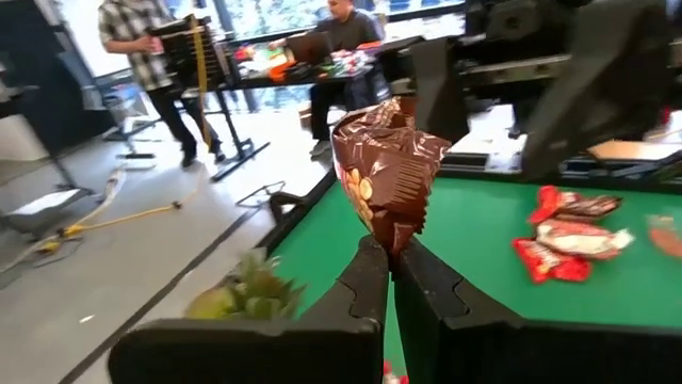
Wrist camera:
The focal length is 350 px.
**Are the camera and pixel column 265, row 100 separated by more than 220 centimetres? Reply YES or NO.**
YES

**What's the camera's distance to pixel column 247, row 128? Roughly is fine. Say it as you would aloud.**
three hundred seventy-two centimetres

**What is the depth value of pixel column 221, row 102? Roughly is fine. Say it as you would aloud.**
two hundred eighty-one centimetres

**What distance is there between pixel column 221, row 102 and pixel column 265, row 100? Roughly is fine. Say it as you would aloud.**
one hundred eight centimetres

